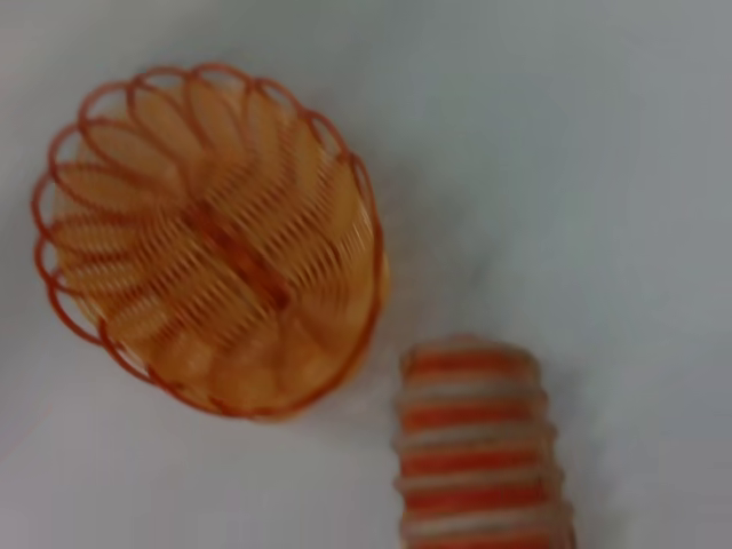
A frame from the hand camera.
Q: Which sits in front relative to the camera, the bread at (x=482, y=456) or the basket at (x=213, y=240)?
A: the bread
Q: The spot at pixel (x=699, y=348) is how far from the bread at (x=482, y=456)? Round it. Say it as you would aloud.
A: ten centimetres
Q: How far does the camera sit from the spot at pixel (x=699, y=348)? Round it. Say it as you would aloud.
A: twenty-seven centimetres
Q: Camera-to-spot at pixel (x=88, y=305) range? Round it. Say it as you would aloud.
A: twenty-nine centimetres
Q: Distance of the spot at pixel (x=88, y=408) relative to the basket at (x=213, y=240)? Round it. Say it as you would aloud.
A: ten centimetres
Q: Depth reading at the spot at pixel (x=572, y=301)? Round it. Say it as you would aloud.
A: twenty-nine centimetres
